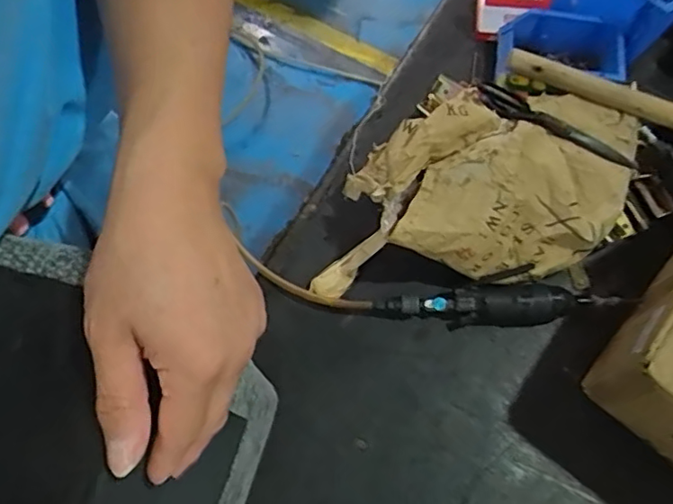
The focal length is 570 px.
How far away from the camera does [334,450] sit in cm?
69.6

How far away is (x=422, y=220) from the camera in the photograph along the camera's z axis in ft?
2.214

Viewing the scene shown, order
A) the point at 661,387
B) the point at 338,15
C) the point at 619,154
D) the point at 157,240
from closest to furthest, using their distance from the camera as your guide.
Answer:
the point at 157,240 → the point at 661,387 → the point at 619,154 → the point at 338,15

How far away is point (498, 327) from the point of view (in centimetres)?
73.6

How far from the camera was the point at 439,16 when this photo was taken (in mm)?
888

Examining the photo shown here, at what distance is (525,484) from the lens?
682mm

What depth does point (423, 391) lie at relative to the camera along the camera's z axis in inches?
28.43

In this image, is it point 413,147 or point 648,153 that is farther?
point 648,153

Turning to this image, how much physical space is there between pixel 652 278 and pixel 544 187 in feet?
0.626

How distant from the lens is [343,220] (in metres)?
0.799

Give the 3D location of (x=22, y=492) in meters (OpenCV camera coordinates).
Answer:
(-0.144, 0.111, 0.262)

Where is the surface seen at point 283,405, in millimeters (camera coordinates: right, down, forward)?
(-65, 190, 705)

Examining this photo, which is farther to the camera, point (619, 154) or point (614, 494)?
point (619, 154)

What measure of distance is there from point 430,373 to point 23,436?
21.04 inches

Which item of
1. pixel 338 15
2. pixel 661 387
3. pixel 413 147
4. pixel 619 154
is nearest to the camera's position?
pixel 661 387

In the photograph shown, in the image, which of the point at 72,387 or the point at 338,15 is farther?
the point at 338,15

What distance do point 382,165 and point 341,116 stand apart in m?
0.602

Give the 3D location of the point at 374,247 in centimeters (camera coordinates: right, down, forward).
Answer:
(5.2, -0.5, 77.1)

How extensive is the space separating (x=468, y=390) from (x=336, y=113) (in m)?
0.775

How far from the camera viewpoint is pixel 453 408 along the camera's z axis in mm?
713

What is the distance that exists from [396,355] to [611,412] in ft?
0.855

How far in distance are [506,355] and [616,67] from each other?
405 millimetres

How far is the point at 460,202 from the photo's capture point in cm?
67.5
